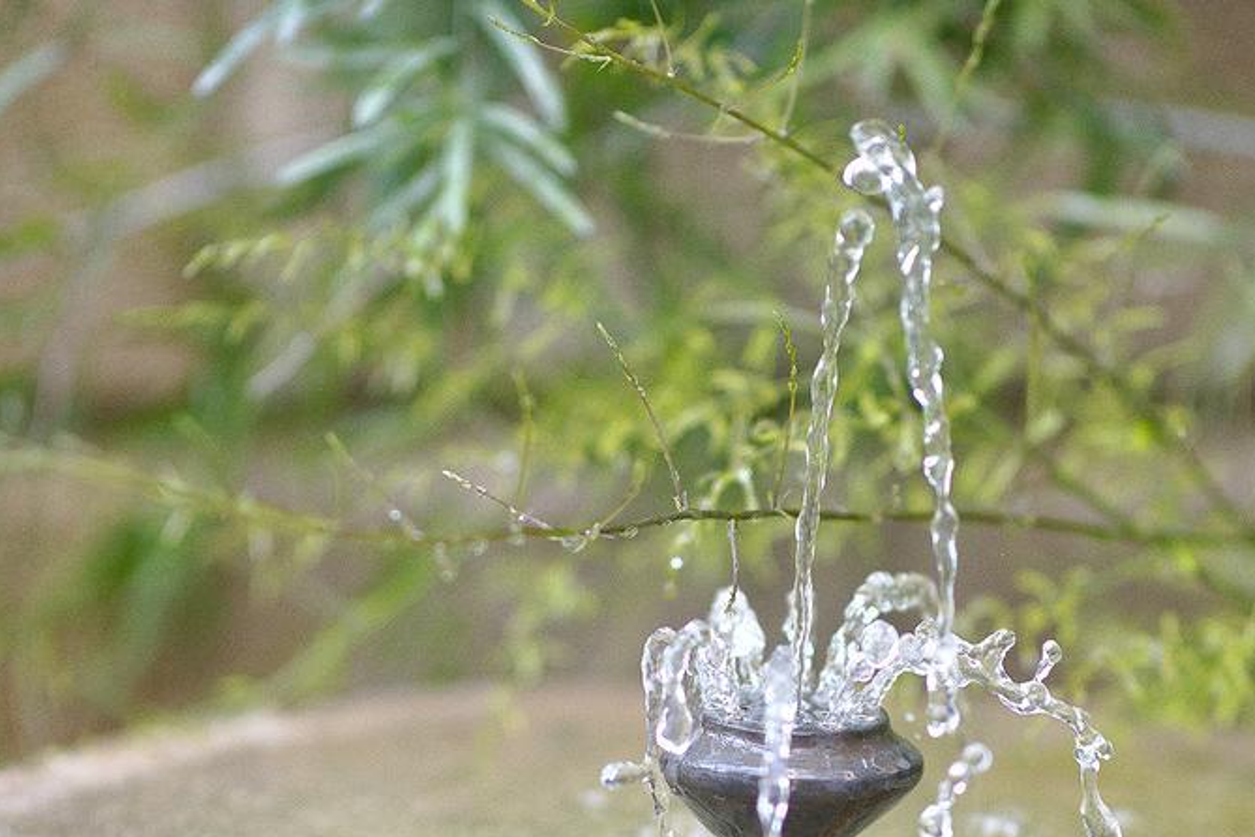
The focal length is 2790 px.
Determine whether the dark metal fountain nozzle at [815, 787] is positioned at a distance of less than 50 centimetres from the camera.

No

